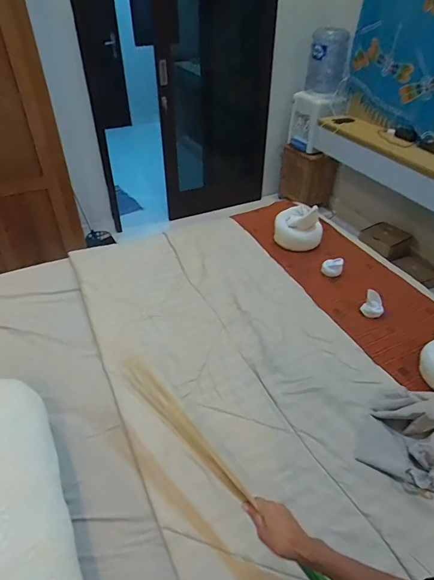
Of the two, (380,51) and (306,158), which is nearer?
(380,51)

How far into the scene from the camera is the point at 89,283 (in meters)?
1.363

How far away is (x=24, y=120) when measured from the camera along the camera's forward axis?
5.669ft

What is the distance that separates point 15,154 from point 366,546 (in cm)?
197.9

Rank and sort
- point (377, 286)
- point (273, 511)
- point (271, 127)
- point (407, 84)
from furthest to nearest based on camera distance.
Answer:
1. point (271, 127)
2. point (407, 84)
3. point (377, 286)
4. point (273, 511)

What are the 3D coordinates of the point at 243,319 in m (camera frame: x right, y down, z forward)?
(0.083, 0.092, 1.216)

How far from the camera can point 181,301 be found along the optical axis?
1.327 m

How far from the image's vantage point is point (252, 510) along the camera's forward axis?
2.212 ft

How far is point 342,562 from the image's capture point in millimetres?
548

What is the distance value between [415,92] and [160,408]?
6.256ft

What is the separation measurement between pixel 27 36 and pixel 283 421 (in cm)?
174.5

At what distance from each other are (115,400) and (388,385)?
74.1 centimetres

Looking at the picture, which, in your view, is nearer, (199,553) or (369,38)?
(199,553)

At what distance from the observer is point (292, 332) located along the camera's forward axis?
3.855ft

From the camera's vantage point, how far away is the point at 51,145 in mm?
1822

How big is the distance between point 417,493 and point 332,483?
17.3 centimetres

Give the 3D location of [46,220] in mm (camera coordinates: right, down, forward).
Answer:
(-904, -367, 2028)

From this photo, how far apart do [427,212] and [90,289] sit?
1.637 m

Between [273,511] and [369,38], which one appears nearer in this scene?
[273,511]

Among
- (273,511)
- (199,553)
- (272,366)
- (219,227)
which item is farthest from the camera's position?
(219,227)

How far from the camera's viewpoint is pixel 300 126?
2563mm

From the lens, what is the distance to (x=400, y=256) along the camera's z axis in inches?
91.11

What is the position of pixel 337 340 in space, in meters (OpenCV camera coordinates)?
(0.369, 0.155, 1.169)
